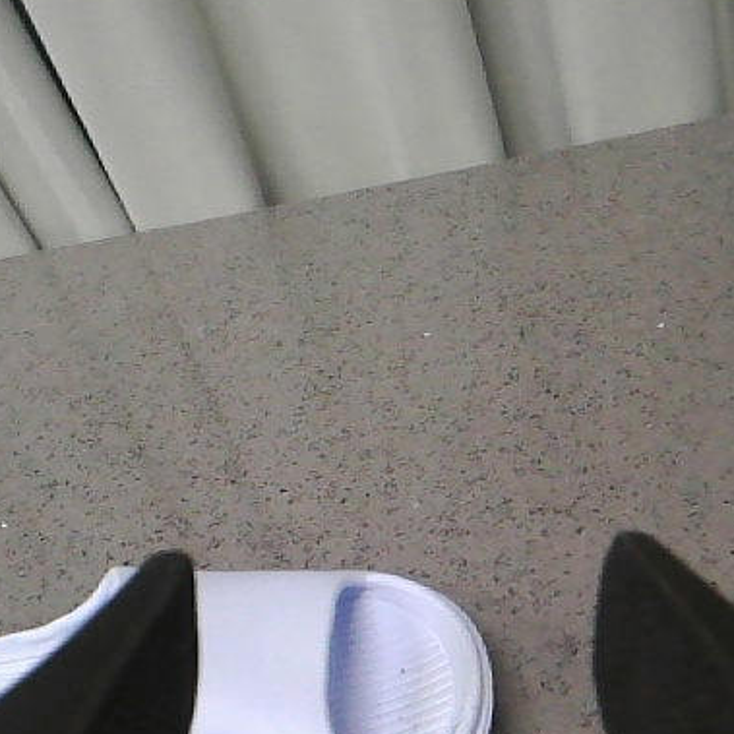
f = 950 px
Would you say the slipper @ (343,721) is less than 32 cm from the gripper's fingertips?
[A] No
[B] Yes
B
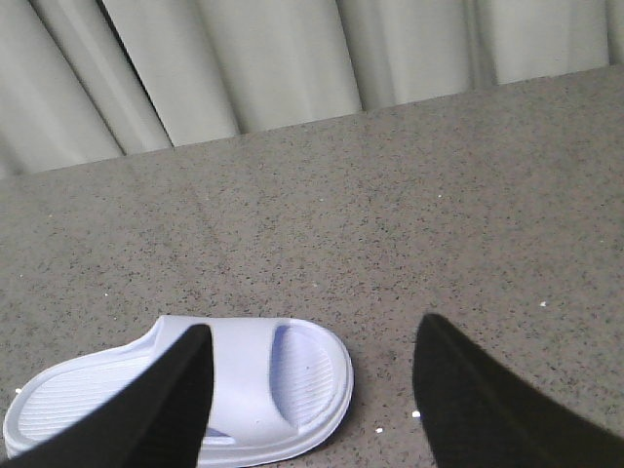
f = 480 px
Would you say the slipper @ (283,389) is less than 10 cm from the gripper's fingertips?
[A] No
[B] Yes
A
